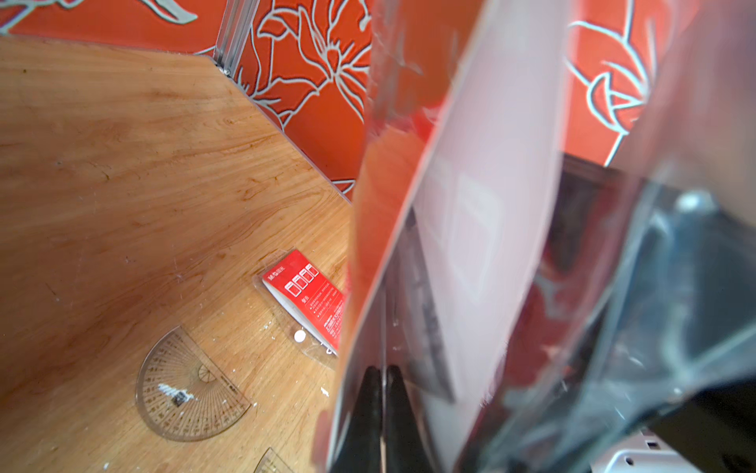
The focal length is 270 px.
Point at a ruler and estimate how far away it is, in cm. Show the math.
Pixel: (190, 403)
Opposite edges: (146, 357), (217, 433)
Size in pixels = sqrt((217 - 146)**2 + (433 - 357)**2) = 104 px
True size ~ 8.6 cm
Depth = focal length * true size / size in pixels = 270 * 8.6 / 104 = 22.3 cm
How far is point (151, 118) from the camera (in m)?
0.361
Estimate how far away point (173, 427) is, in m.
0.212
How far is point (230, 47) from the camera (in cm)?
55.8
